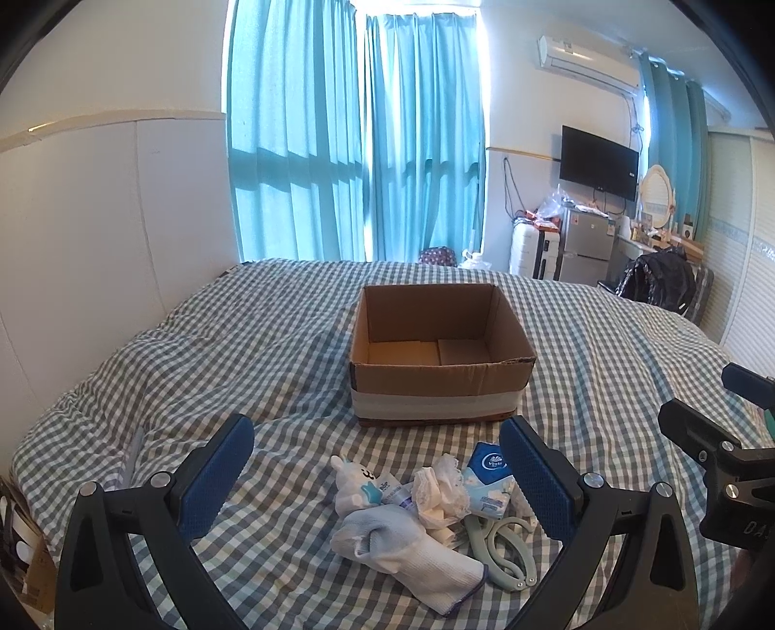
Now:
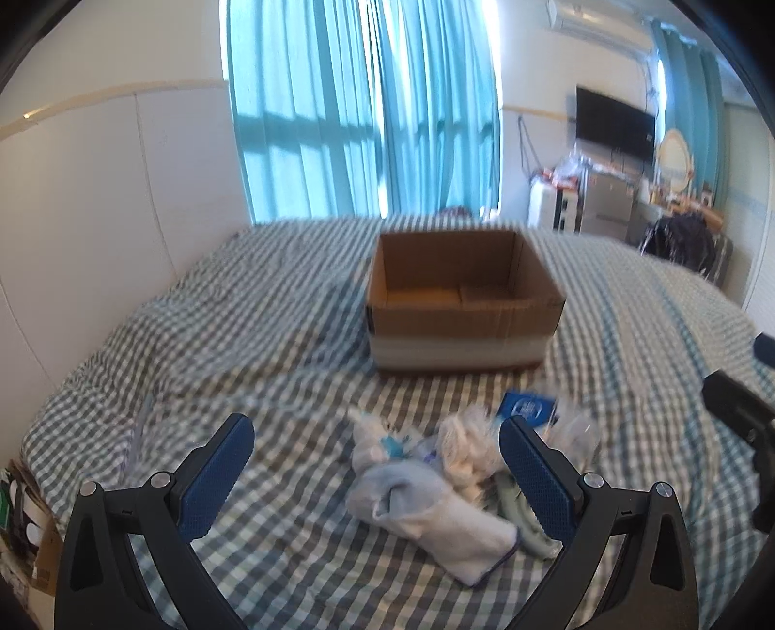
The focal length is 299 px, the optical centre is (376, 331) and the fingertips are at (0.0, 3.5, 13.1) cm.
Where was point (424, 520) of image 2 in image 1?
[400, 558]
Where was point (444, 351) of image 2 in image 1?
[421, 404]
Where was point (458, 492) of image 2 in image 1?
[431, 534]
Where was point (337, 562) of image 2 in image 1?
[322, 593]
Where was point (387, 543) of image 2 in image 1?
[368, 577]
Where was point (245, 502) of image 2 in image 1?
[237, 539]
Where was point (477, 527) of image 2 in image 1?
[448, 564]
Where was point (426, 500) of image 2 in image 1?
[401, 541]
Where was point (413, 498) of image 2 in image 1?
[391, 539]
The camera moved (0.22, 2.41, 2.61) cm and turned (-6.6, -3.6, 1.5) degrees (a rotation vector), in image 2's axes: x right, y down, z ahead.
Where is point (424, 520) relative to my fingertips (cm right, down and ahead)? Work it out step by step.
Same point in image 1: (400, 558)
Lens distortion: too large to triangulate
Depth by eye ~ 16.6 cm
Right of the camera ~ 3.2 cm
Down from the camera ~ 12.3 cm
From the fingertips = (right, down, depth) - fingertips = (3.2, 12.3, 16.6) - (0.0, 3.5, 13.1) = (3.2, 8.8, 3.5) cm
Between the fingers? no
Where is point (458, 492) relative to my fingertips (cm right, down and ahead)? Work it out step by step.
Same point in image 1: (431, 534)
Lens distortion: too large to triangulate
Depth by eye ~ 21.6 cm
Right of the camera ~ 6.9 cm
Down from the camera ~ 13.3 cm
From the fingertips = (right, down, depth) - fingertips = (6.9, 13.3, 21.6) - (0.0, 3.5, 13.1) = (6.9, 9.8, 8.5) cm
Between the fingers? no
